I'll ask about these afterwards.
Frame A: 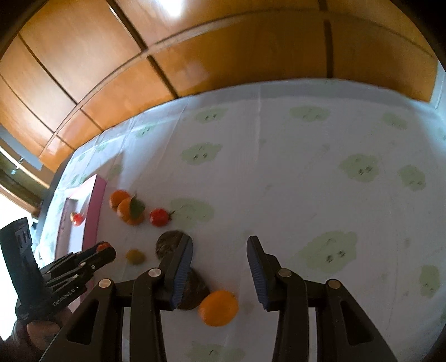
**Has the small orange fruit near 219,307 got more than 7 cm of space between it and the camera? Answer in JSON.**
{"value": true}

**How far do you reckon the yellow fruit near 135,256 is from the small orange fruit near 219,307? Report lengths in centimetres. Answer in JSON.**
{"value_cm": 13.2}

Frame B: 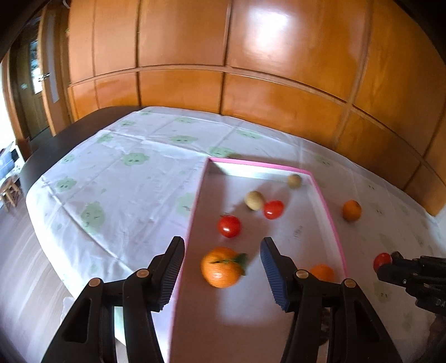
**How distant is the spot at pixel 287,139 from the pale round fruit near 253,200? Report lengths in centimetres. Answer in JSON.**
{"value_cm": 28.8}

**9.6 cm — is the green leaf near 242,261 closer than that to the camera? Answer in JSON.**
{"value": false}

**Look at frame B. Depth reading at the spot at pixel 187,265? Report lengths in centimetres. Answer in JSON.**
{"value_cm": 17.5}

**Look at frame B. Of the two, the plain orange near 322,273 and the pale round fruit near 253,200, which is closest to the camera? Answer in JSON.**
{"value": "plain orange"}

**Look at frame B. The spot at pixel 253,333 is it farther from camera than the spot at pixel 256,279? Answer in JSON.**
{"value": false}

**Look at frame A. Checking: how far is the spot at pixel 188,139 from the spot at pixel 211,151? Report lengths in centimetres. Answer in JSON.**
{"value_cm": 6.1}

